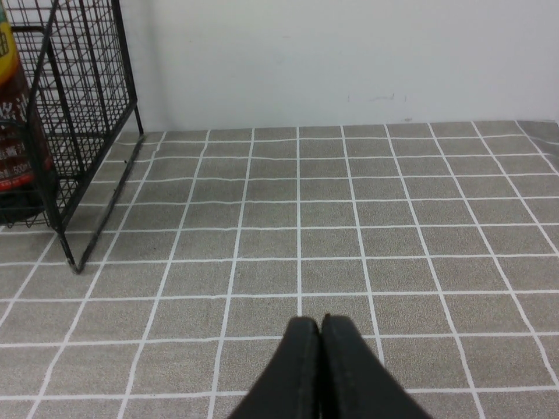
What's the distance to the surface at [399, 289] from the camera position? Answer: About 36 centimetres from the camera.
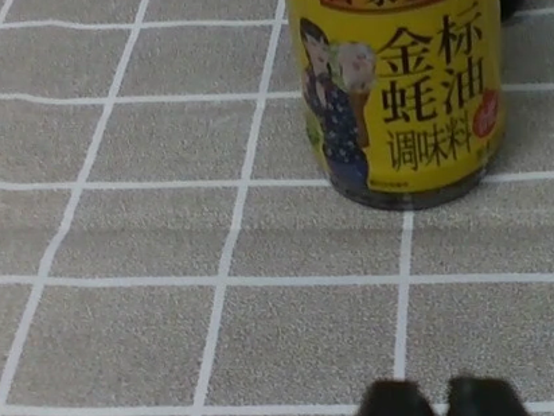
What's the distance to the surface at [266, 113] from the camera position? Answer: About 36 centimetres from the camera.
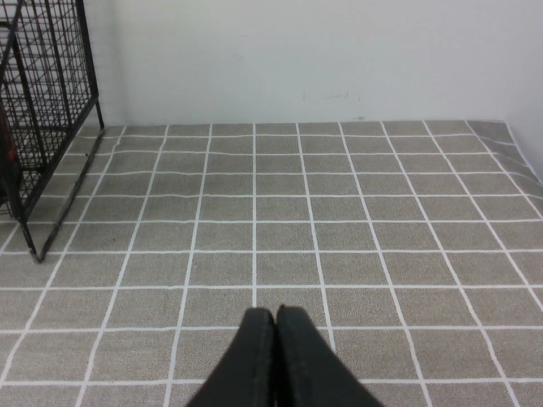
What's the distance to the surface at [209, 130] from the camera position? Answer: About 57 centimetres from the camera.
